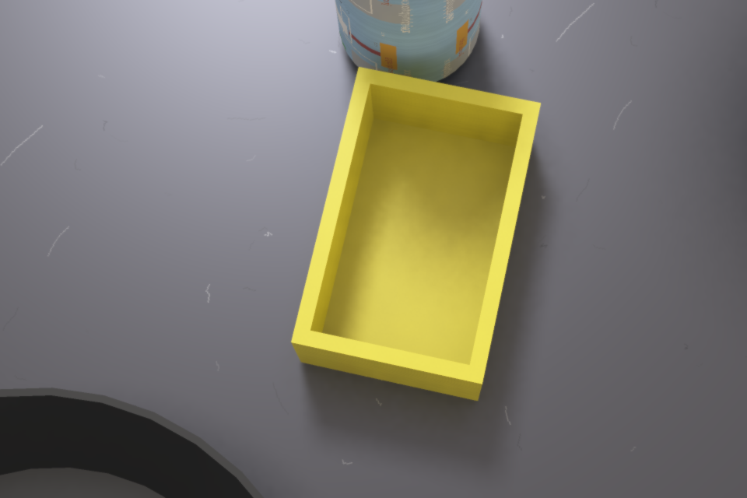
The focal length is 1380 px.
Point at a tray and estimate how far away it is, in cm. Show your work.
Pixel: (416, 233)
Opposite edges: (382, 380), (447, 85)
Span in the image = sqrt((447 - 382)**2 + (380 - 85)**2) = 302 px
Real span ~ 12.4 cm
Depth = focal length * real span / span in the image = 1380 * 12.4 / 302 = 56.7 cm
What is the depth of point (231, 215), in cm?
60.1
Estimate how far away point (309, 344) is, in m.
0.54
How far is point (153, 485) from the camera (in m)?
0.56
